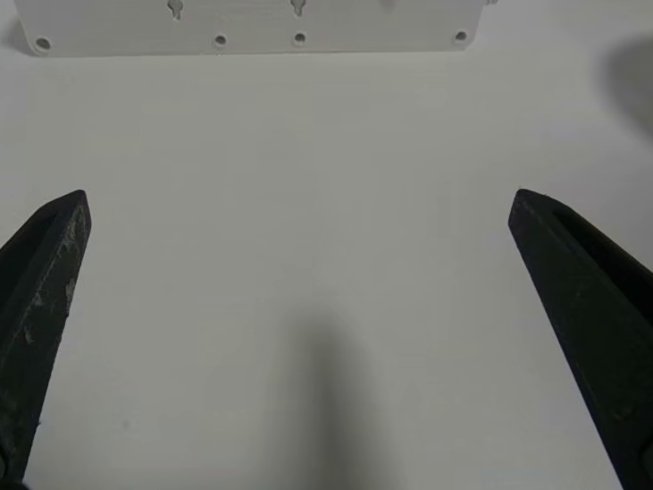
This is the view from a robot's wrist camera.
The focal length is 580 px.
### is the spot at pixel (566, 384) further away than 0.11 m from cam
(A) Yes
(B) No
(A) Yes

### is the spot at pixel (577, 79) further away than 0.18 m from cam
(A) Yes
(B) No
(A) Yes

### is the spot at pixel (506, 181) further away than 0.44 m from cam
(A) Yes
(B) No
(B) No

